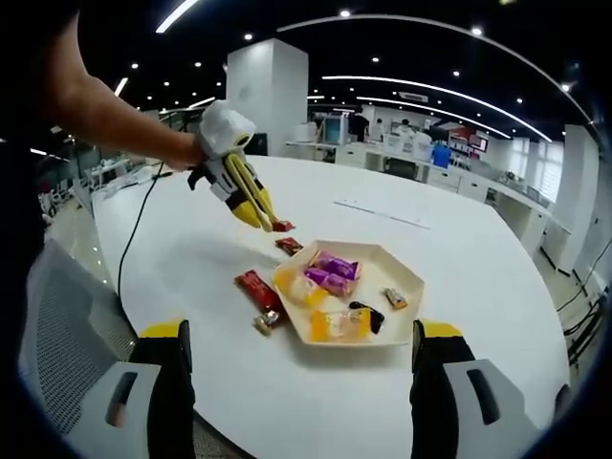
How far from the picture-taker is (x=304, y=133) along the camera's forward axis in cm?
253.3

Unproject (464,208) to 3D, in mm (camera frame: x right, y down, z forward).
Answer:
(692, -101, 655)

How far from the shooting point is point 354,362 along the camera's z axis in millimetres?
184

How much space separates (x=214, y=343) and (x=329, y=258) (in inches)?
8.17

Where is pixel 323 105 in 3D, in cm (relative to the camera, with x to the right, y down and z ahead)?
(64.4, -387.7, 526.3)

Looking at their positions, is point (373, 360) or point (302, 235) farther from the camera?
point (302, 235)

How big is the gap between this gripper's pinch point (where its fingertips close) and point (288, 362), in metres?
0.11

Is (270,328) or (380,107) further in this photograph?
(380,107)

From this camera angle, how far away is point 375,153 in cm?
218.7

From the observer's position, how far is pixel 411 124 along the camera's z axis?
4.80 meters

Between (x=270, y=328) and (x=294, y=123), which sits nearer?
(x=270, y=328)

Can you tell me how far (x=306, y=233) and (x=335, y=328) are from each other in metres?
0.25

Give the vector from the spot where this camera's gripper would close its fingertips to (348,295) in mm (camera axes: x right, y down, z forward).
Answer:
(54, 34, 145)

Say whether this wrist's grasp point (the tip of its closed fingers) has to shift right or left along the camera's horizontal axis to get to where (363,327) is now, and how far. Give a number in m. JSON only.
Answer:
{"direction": "right", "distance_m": 0.057}

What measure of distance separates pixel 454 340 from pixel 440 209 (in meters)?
0.70

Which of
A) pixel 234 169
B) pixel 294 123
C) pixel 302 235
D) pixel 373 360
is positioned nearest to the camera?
pixel 373 360

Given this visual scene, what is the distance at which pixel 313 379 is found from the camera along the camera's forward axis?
0.17m

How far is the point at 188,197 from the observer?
2.087 ft

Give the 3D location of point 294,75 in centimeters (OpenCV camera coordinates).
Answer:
(-13.8, -254.5, 252.5)

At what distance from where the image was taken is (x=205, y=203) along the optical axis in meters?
0.58

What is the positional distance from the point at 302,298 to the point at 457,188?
2.40 m

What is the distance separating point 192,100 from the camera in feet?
14.36

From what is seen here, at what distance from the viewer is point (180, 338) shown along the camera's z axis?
2.85 inches

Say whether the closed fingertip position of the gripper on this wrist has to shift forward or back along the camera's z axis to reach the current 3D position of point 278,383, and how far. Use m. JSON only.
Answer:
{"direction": "forward", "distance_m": 0.035}

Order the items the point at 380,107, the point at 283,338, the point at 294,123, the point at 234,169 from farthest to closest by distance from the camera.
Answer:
the point at 380,107 → the point at 294,123 → the point at 234,169 → the point at 283,338

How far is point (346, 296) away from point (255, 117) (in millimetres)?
3035

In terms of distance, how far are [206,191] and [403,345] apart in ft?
2.46
